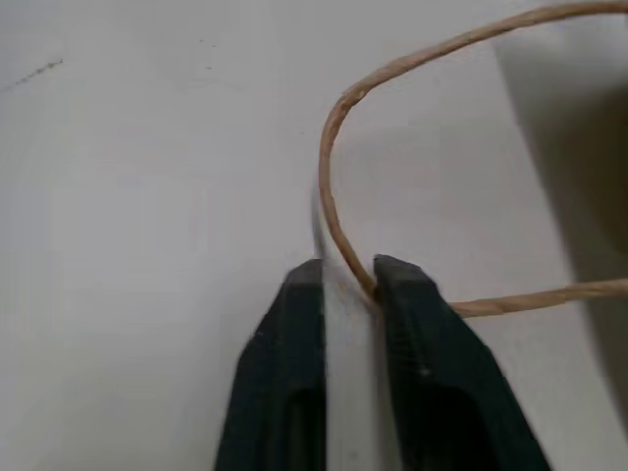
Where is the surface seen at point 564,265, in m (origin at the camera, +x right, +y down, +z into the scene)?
(0.072, 0.008, 0.108)

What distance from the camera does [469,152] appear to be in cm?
12.3

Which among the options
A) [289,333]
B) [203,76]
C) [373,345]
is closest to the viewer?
[289,333]

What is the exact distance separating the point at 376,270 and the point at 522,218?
0.058 meters

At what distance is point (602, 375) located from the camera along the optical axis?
9.6cm

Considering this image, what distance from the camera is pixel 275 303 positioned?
0.079 m

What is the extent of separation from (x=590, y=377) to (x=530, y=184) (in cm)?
5.8

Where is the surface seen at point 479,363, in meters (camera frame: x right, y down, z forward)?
(0.028, 0.021, 0.063)

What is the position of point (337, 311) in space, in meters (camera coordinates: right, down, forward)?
(0.007, 0.019, 0.096)

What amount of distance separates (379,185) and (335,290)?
1.36 inches

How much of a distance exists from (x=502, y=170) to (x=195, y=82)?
4.16 inches

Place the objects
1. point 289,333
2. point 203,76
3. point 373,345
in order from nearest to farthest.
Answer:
point 289,333 < point 373,345 < point 203,76

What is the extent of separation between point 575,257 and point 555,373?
3.6 cm

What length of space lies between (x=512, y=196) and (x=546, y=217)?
0.011m

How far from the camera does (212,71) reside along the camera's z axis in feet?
0.440

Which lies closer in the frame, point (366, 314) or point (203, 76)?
point (366, 314)

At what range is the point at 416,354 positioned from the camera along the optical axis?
0.065 m

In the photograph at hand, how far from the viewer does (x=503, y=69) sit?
0.138 meters

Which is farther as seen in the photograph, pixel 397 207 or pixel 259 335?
pixel 397 207

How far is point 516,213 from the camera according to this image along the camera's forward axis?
4.55 inches

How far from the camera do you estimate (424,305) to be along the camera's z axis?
73 mm

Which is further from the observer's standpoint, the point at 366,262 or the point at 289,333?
the point at 366,262

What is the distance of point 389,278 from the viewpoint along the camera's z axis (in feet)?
0.266
